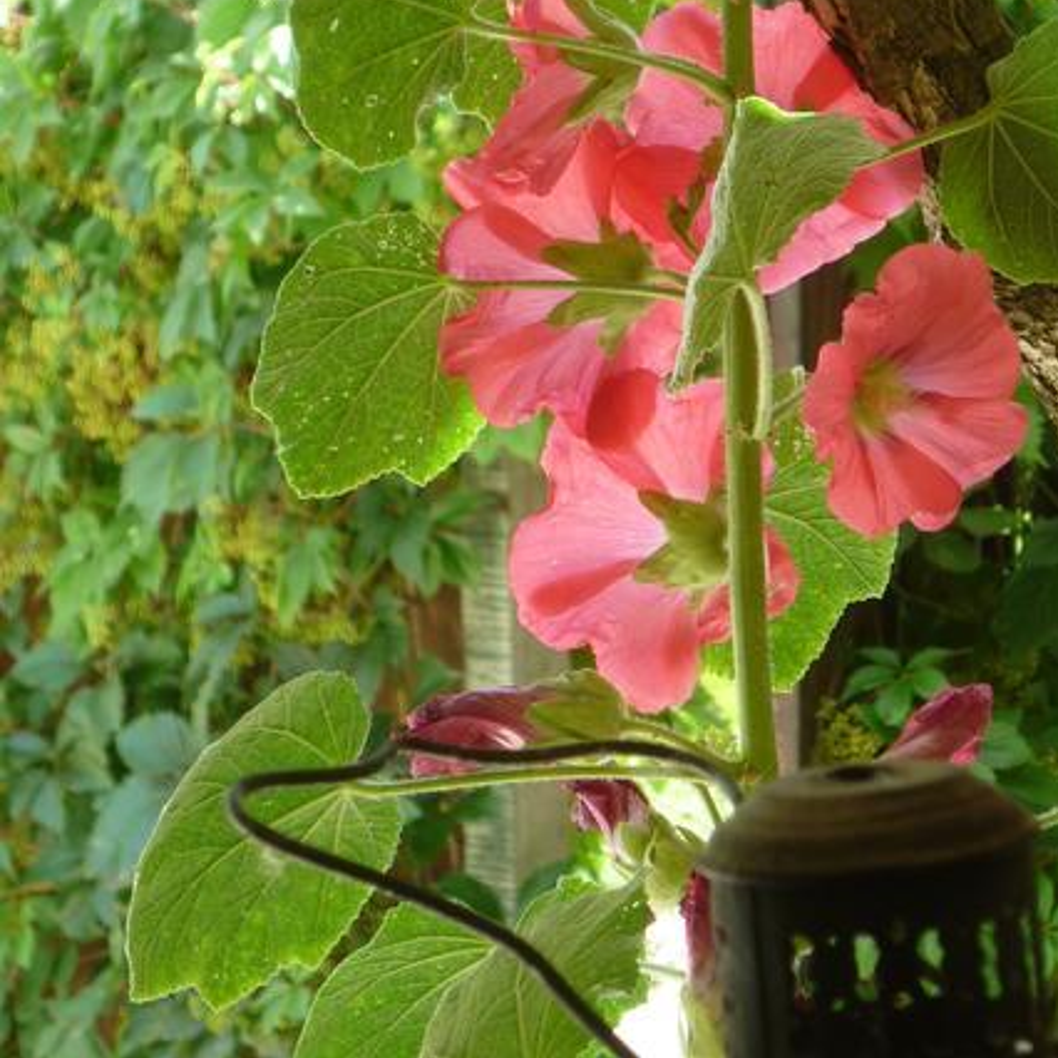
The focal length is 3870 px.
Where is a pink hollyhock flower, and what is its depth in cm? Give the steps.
Position in the image: (637, 540)
Endpoints: (632, 704), (644, 371)
Size in the image = √((644 - 632)² + (704 - 371)²) = 333 px
Physical size ≈ 10.6 cm
Distance from the camera = focal length · physical size / size in the image = 3870 · 10.6 / 333 = 123.2 cm
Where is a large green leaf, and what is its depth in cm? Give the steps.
Position in the image: (242, 880)
Endpoints: (152, 999), (351, 684)
Size in the image = √((351 - 152)² + (999 - 684)²) = 373 px
Physical size ≈ 12.1 cm
Distance from the camera = focal length · physical size / size in the image = 3870 · 12.1 / 373 = 125.5 cm
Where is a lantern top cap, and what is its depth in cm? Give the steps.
Position in the image: (865, 823)
Endpoints: (711, 838), (1024, 810)
Size in the image = √((1024 - 711)² + (838 - 810)²) = 314 px
Physical size ≈ 7.5 cm
Distance from the camera = focal length · physical size / size in the image = 3870 · 7.5 / 314 = 92.4 cm
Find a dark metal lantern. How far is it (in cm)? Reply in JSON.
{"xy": [915, 1051], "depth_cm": 92.9}
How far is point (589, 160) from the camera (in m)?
1.214
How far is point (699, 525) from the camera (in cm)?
121.4
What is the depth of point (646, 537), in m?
1.244
